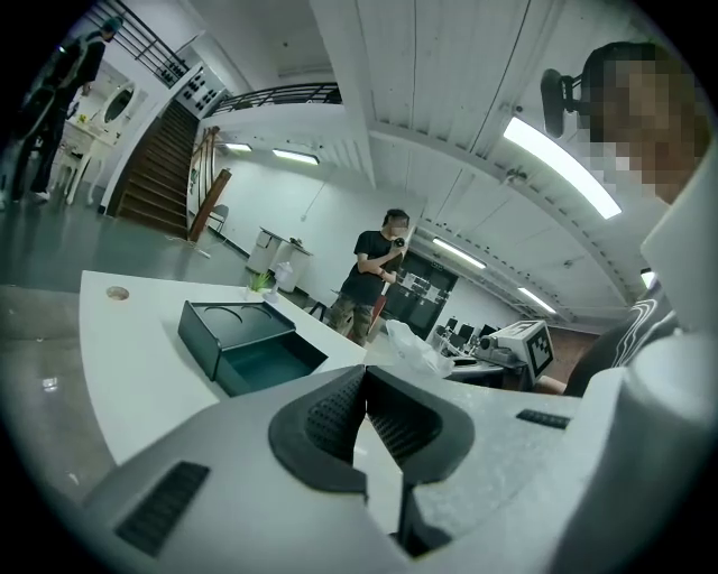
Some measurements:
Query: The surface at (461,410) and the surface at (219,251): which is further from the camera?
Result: the surface at (219,251)
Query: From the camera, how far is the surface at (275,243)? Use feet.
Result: 8.8 feet
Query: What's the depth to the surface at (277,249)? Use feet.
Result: 9.1 feet
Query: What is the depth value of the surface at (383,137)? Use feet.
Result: 5.3 feet
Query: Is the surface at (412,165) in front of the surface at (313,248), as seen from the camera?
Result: yes
